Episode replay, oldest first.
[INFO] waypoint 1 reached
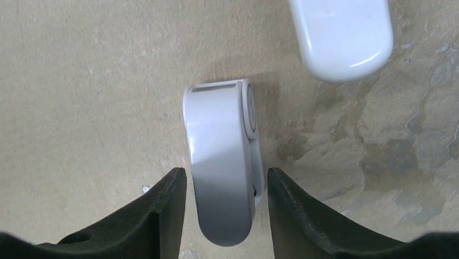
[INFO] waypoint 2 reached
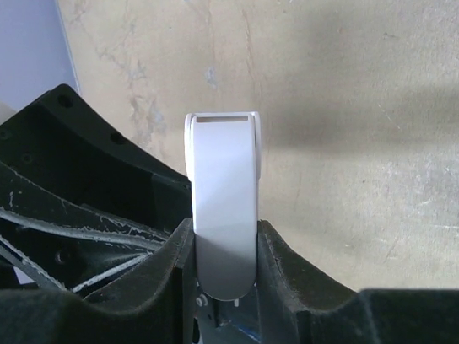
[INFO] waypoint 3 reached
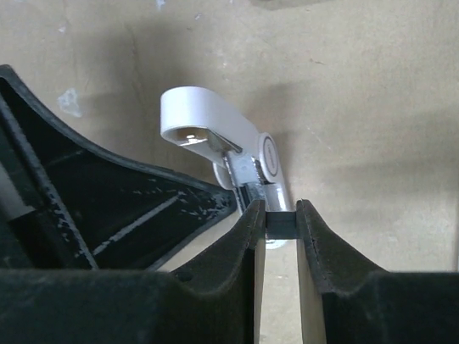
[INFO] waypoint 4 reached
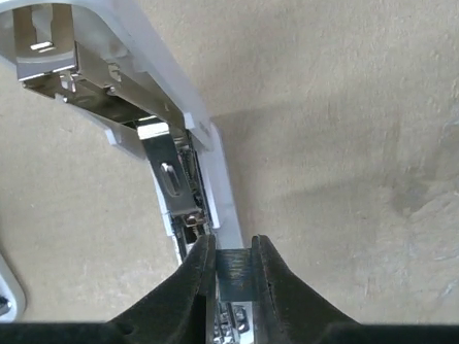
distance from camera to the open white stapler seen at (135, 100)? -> 117mm
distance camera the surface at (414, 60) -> 178mm
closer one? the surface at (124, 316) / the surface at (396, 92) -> The surface at (124, 316)
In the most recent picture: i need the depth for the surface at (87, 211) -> 207mm
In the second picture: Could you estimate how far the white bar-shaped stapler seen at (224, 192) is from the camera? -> 125mm
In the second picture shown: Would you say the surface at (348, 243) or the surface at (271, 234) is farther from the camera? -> The surface at (348, 243)
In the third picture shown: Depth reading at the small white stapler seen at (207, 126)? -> 138mm
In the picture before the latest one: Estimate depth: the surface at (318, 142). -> 190mm
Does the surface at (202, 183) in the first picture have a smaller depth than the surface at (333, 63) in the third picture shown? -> Yes
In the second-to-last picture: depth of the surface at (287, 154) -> 198mm
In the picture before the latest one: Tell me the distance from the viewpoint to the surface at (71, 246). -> 150mm
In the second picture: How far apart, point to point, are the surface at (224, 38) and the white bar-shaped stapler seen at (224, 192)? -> 179mm
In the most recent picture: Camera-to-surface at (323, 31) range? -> 181mm
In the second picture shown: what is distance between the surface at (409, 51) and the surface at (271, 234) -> 115mm
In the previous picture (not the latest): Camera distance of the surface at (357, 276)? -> 72mm
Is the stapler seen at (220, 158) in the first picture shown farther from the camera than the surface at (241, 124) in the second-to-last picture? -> No
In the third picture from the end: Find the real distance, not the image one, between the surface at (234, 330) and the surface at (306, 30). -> 293mm
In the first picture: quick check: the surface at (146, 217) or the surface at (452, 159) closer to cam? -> The surface at (146, 217)
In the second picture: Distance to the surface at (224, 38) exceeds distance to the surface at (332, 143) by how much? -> 50mm
